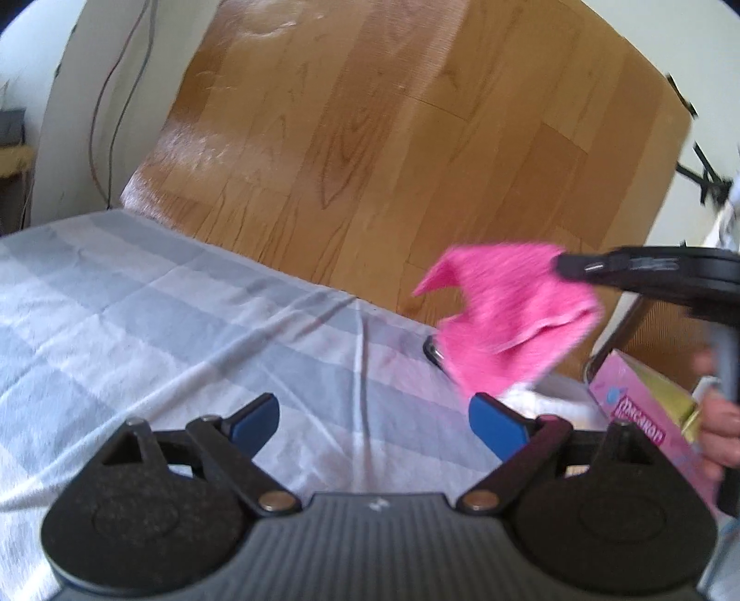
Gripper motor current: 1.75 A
Q: How much extra depth does the surface at 440,206 have over the surface at 566,409?
A: 7.5cm
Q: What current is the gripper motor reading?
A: The gripper motor current reads 1.75 A.
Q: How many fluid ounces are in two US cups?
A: 16 fluid ounces
Q: How far is it from the wooden board seen at 370,139 over to the striped grey bedsheet seen at 185,324?
A: 31.7cm
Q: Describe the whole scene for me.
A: A gripper with two dark jaws and blue pads faces a bed or flat surface covered in a pale striped sheet, with a large wood-grain panel behind it. On the right, a hand holds a dark rod-like tool next to a bright pink cloth. A printed carton and some white material are also on that side, and cables run down the wall on the left.
Q: Are the camera and the surface at 336,104 more than 61cm apart? Reply YES or NO.
A: NO
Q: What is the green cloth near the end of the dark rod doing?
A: The cloth near the rod is bright pink, not green, and it seems to be hanging or moving in the air.
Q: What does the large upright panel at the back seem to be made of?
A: It seems to be made of wood, or a laminate with a wood-grain finish.
Q: depth from camera for the pink box seen at 642,416
A: 30.6cm
